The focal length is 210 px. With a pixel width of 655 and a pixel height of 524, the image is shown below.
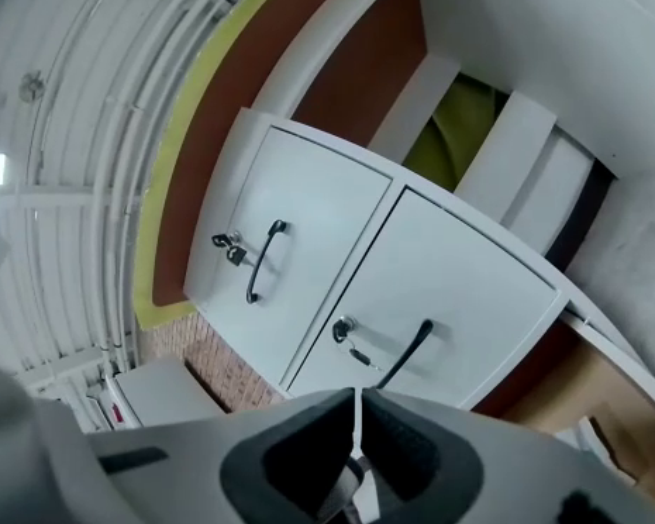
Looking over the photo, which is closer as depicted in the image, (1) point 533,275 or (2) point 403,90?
(1) point 533,275

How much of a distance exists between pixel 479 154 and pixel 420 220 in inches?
19.86

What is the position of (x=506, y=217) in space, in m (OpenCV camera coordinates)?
(0.526, -0.149, 0.506)

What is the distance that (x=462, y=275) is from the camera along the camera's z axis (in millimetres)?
169

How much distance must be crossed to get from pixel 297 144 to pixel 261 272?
6.33 inches

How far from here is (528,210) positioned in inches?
18.53

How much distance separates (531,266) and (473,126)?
2.156 ft

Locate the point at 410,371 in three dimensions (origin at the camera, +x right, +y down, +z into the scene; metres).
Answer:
(0.086, 0.115, 0.195)

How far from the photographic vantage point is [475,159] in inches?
18.79

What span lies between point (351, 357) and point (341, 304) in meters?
0.062

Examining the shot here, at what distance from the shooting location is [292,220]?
0.246m

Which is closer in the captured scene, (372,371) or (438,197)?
(438,197)

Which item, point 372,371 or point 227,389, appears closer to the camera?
point 372,371

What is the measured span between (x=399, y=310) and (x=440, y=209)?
0.104 metres

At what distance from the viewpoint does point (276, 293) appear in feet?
0.864

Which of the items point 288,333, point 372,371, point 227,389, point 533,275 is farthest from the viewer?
point 227,389

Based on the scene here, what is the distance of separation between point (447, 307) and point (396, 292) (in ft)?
0.168

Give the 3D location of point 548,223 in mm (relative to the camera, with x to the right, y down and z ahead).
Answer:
(651, -140, 442)

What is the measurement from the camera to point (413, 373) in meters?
0.194

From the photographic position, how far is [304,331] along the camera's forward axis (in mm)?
249

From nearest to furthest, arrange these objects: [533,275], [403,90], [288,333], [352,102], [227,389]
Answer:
[533,275] → [288,333] → [352,102] → [403,90] → [227,389]

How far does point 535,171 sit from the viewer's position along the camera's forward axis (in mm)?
450

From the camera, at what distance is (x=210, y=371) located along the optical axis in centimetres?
134.4
